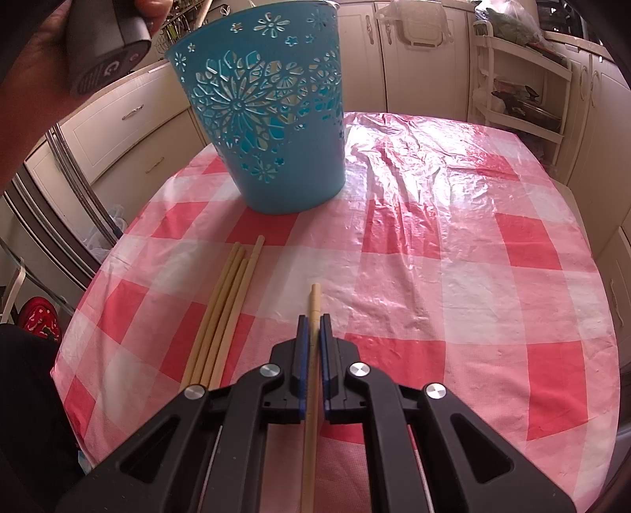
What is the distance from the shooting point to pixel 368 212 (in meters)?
0.18

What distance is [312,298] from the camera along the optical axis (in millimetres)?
143

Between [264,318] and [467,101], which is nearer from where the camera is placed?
[264,318]

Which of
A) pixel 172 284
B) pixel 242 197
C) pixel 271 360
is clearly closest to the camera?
pixel 271 360

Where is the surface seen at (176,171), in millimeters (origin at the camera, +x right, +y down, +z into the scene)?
(-808, -539, 1171)

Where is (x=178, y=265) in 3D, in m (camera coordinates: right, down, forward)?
(-0.117, 0.001, 0.184)

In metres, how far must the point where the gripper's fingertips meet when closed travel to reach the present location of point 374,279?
0.05

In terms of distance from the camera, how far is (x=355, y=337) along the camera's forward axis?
0.12 m

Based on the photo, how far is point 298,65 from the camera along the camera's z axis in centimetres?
10.5

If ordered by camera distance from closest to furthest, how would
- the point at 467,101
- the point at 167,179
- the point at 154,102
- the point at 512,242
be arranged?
the point at 512,242 < the point at 467,101 < the point at 154,102 < the point at 167,179

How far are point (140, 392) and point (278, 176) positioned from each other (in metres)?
0.18

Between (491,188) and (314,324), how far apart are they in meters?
0.20

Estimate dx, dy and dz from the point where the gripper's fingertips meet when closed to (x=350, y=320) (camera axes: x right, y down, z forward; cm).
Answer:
(1.8, -0.6, 0.1)

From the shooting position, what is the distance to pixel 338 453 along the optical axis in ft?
0.28

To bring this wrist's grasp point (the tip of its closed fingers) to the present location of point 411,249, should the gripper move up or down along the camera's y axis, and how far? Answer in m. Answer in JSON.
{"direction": "up", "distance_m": 0.046}

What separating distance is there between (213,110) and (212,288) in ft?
0.40

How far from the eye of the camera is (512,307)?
0.11 metres

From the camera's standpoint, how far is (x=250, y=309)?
0.15 meters

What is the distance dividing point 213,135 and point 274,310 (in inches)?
5.12

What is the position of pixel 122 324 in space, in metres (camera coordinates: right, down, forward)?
(-0.163, 0.051, 0.152)

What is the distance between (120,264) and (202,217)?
112 mm

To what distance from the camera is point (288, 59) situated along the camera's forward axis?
100 mm

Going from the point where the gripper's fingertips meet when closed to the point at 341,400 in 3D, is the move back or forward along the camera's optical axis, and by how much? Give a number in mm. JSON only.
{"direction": "back", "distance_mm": 60}

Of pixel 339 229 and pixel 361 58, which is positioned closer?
pixel 339 229

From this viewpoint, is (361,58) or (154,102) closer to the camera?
(361,58)

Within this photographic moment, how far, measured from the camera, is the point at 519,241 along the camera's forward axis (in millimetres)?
136

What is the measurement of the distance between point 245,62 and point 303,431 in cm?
19.3
